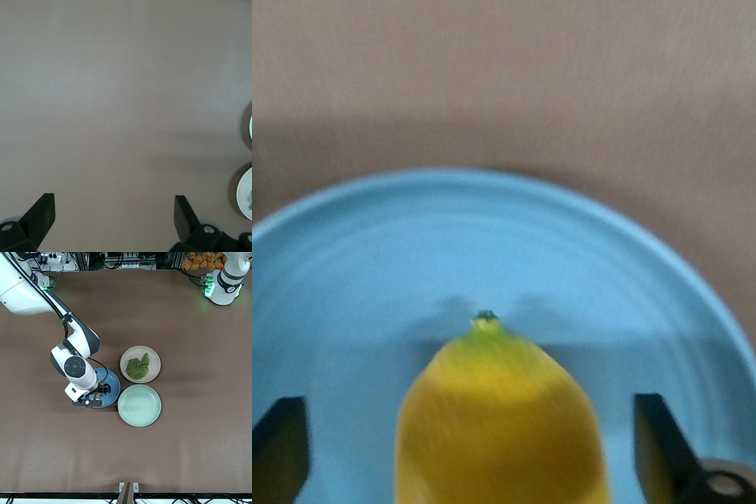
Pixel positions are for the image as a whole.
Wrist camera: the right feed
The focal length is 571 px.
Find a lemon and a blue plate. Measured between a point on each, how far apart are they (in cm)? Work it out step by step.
Lemon: pixel (499, 446), depth: about 14.3 cm
Blue plate: pixel (330, 284), depth: about 19.2 cm
Gap in the image plane: about 6.7 cm
Depth gap = 19.2 - 14.3 = 4.9 cm
Straight-line distance = sqrt(gap in the image plane^2 + depth gap^2) = sqrt(6.7^2 + 4.9^2) = 8.3 cm
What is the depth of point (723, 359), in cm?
19.0
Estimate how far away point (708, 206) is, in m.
0.188
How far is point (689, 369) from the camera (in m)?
0.193
